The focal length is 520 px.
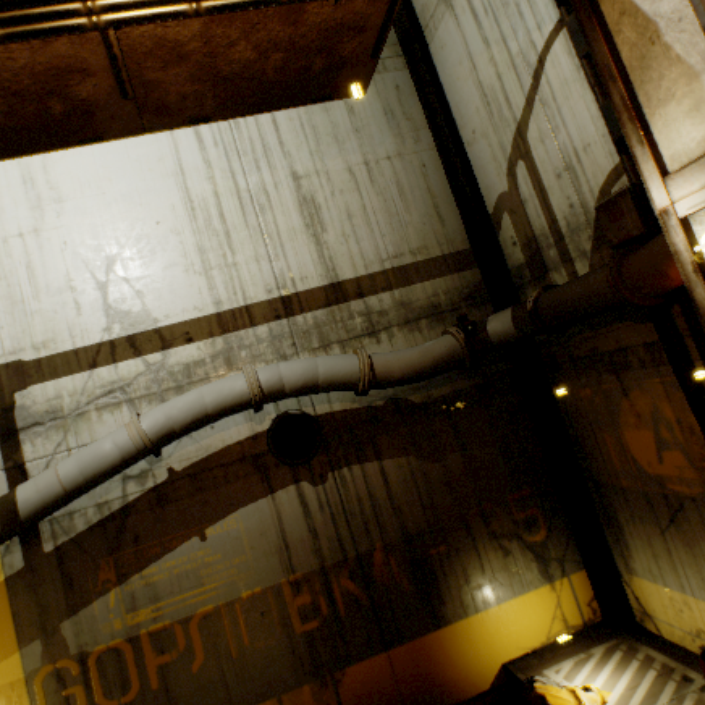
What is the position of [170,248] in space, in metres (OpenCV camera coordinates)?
(-2.85, -1.63, 7.83)

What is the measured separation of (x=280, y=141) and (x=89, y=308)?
13.4ft

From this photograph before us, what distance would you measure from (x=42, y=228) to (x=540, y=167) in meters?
7.27

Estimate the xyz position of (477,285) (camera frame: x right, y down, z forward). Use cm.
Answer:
(209, -115, 889)

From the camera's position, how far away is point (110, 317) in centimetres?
749

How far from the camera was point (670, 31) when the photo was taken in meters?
2.32

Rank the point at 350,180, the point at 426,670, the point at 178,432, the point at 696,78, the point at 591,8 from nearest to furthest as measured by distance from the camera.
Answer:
the point at 696,78 → the point at 591,8 → the point at 178,432 → the point at 426,670 → the point at 350,180

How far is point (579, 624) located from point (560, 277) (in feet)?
17.6

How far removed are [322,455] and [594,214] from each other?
4918 mm

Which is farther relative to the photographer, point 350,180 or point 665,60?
point 350,180

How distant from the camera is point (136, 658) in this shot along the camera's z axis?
6945 mm

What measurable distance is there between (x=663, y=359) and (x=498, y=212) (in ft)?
11.0

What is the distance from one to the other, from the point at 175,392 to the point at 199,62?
503 centimetres

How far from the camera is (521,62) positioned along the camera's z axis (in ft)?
22.6

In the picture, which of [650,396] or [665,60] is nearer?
[665,60]

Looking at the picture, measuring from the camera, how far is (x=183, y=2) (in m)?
2.96

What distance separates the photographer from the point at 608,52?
2560mm

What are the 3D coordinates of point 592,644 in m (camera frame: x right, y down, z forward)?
(3.42, 4.19, 7.89)

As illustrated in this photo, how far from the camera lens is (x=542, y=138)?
22.8ft

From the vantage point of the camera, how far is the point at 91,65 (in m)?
3.26

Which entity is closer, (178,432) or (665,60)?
(665,60)

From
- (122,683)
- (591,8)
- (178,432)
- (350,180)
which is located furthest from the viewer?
(350,180)

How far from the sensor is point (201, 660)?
7123mm
